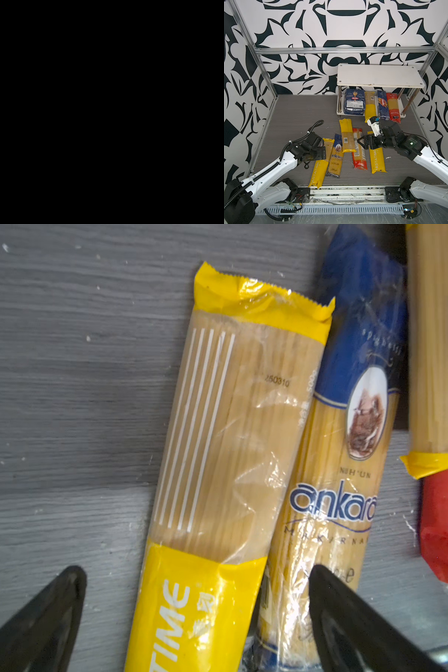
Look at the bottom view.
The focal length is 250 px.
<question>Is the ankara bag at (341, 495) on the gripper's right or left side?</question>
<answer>right</answer>
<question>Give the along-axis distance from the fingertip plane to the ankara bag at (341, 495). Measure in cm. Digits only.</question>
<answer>6.6</answer>
